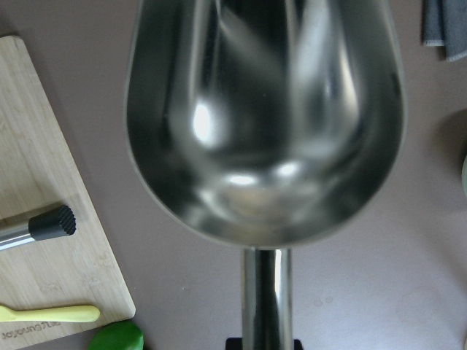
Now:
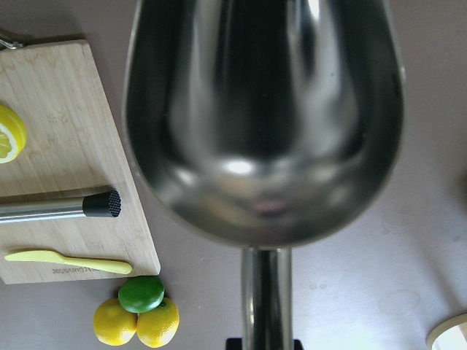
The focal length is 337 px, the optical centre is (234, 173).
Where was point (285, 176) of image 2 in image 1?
moved
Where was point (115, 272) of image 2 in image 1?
[80, 321]
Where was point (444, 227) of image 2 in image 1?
[438, 196]
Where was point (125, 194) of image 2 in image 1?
[80, 210]
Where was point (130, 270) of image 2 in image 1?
[97, 314]
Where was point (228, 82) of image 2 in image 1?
moved
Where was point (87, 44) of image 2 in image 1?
[20, 39]
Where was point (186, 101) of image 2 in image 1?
moved
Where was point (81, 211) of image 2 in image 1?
[27, 235]
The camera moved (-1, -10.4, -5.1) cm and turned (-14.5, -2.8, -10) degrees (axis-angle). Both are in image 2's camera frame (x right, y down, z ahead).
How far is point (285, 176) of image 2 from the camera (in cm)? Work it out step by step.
In image 1: it moved, so can't triangulate
Depth ~ 11.3 cm
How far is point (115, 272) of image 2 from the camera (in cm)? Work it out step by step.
In image 1: (80, 321)
Lens distortion: small
Corrected for the turn = (80, 321) rotated by (14.5, 2.8, 10) degrees = (94, 202)
Parallax in y = 202 - 272 = -70 px
Pixels from centre = 202 - 173 = 29 px
Depth = (focal length * move down - pixels from centre * move ahead) / parallax = (337 * (-10.4) - 29 * (-5.1)) / (-70) = (-3504.8 - (-147.9)) / (-70) = -3356.9 / (-70) = 48.0 cm
